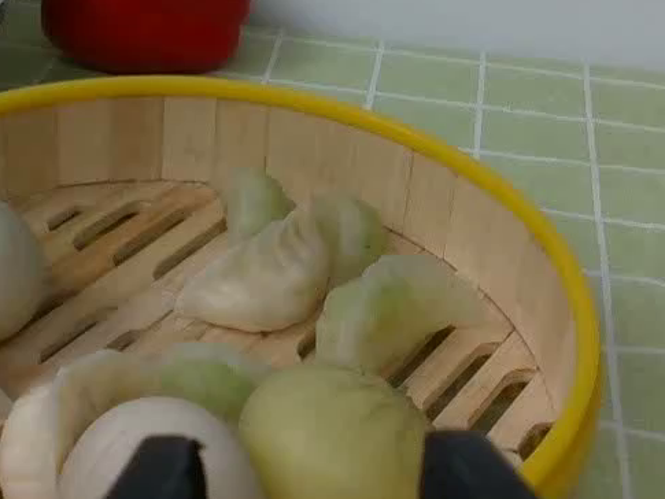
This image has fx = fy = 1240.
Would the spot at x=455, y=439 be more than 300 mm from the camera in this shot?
Nope.
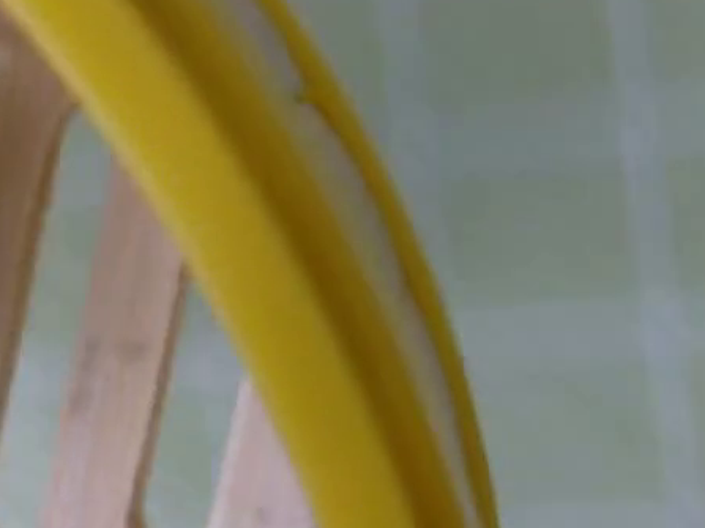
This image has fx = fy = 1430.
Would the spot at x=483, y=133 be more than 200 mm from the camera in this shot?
Yep.
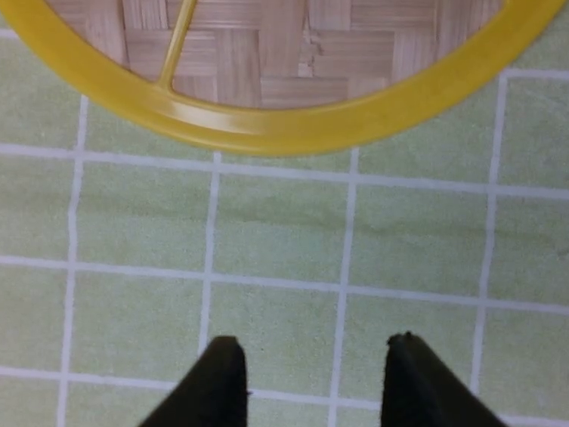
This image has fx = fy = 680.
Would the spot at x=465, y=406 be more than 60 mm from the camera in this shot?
Yep.
